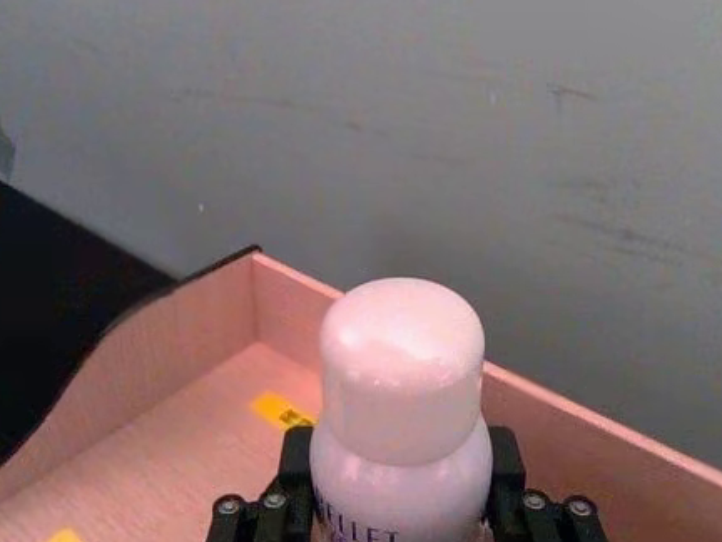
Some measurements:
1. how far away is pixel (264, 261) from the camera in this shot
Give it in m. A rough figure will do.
0.33 m
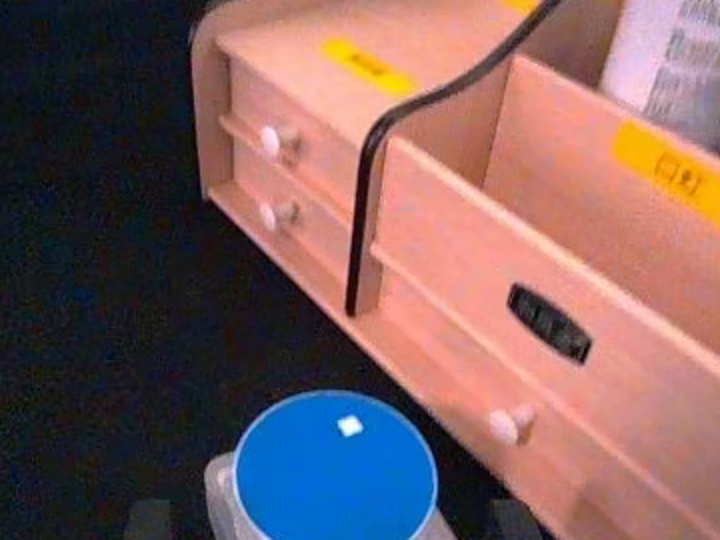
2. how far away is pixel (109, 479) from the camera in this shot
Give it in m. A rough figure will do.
0.26 m
